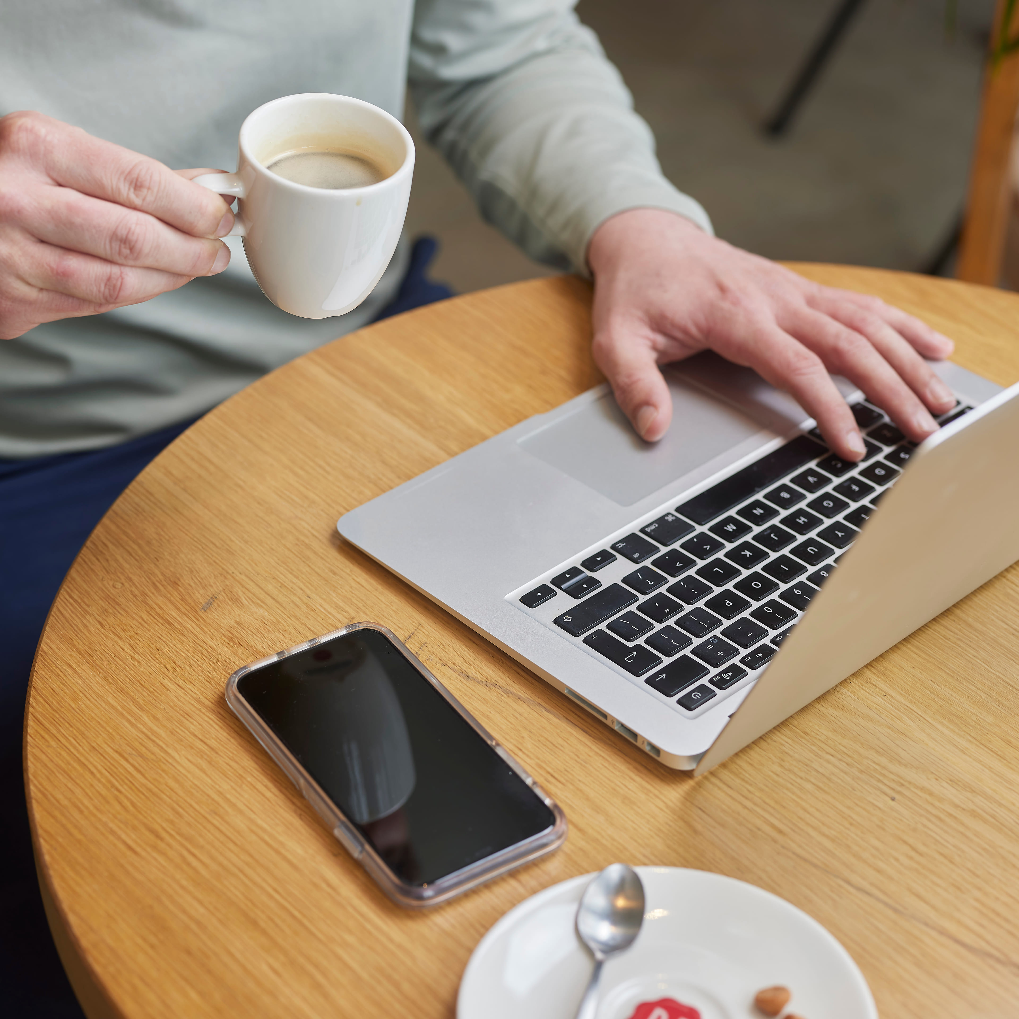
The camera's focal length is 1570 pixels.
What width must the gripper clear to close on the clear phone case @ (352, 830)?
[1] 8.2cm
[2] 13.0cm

[1]

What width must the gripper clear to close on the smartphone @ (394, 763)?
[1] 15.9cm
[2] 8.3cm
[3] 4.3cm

[2]

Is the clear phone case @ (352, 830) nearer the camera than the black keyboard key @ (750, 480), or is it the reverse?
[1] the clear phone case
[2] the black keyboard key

[1]

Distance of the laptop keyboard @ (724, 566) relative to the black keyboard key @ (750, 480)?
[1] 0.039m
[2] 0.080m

[2]

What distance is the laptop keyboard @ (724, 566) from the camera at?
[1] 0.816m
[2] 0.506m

[1]

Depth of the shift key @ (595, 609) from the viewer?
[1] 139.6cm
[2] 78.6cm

[2]

